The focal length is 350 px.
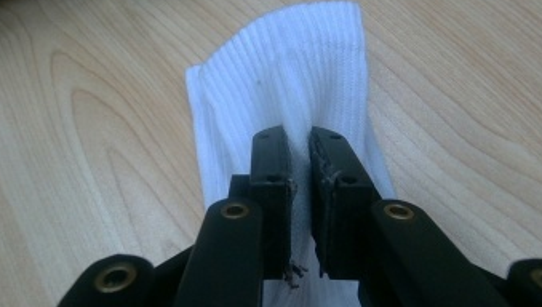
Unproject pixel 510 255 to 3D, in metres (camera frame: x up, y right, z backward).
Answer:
(-0.035, 0.084, -0.124)

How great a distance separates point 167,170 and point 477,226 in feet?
0.40

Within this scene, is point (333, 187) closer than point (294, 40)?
Yes

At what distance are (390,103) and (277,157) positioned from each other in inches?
3.17

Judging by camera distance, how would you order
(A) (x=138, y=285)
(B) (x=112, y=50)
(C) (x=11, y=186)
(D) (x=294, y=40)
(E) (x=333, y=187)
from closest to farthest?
(A) (x=138, y=285), (E) (x=333, y=187), (D) (x=294, y=40), (C) (x=11, y=186), (B) (x=112, y=50)

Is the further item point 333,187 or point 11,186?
point 11,186

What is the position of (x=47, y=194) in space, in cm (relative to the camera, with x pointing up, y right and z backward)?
(-1.7, -9.5, -14.5)

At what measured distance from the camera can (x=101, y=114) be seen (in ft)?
0.52

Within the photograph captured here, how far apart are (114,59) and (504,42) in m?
0.18

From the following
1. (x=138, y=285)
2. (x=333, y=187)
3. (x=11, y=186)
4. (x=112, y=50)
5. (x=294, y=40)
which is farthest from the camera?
(x=112, y=50)

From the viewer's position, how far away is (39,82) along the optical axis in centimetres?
16.7

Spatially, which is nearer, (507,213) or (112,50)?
(507,213)

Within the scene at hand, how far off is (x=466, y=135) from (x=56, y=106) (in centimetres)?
18.2

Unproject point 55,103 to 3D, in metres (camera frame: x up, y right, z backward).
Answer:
(0.024, -0.103, -0.161)

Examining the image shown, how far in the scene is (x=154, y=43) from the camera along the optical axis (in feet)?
0.56

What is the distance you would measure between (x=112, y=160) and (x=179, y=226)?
0.04 m

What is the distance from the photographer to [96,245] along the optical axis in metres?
0.14

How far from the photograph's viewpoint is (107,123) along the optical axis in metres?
0.15

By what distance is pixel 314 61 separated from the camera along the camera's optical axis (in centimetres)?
12.1

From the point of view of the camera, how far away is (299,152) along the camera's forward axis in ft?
0.34

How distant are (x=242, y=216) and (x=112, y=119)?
0.367 ft

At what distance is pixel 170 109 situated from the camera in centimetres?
15.5

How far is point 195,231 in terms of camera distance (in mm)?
135
